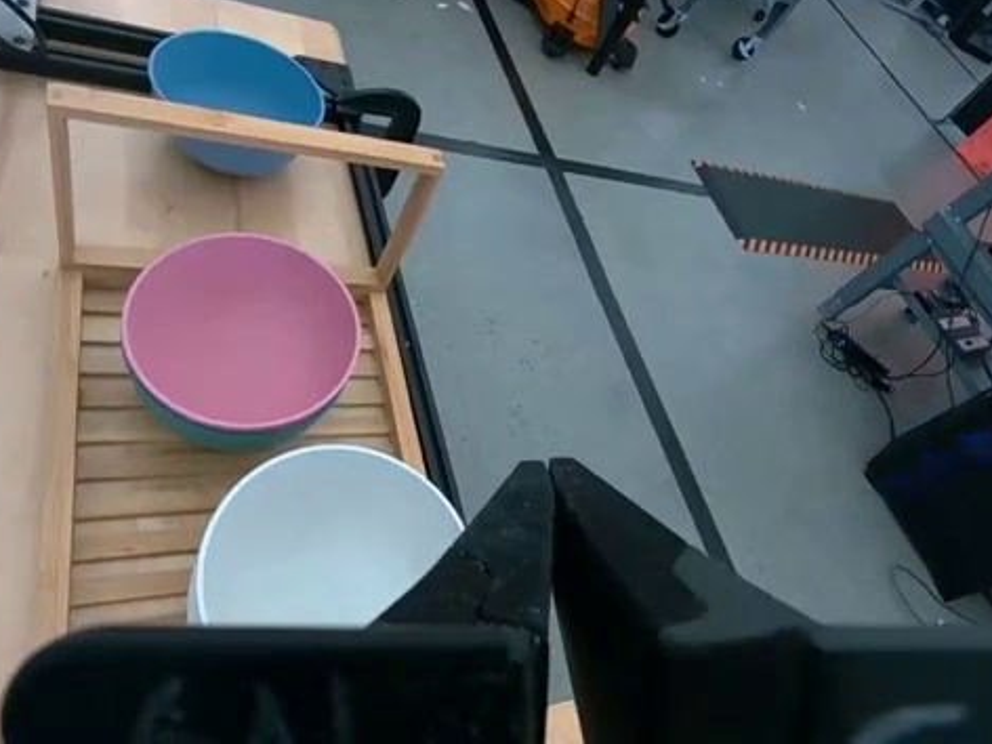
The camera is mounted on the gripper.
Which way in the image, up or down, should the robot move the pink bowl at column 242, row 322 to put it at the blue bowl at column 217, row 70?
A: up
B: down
A
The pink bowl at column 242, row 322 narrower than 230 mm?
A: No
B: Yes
B
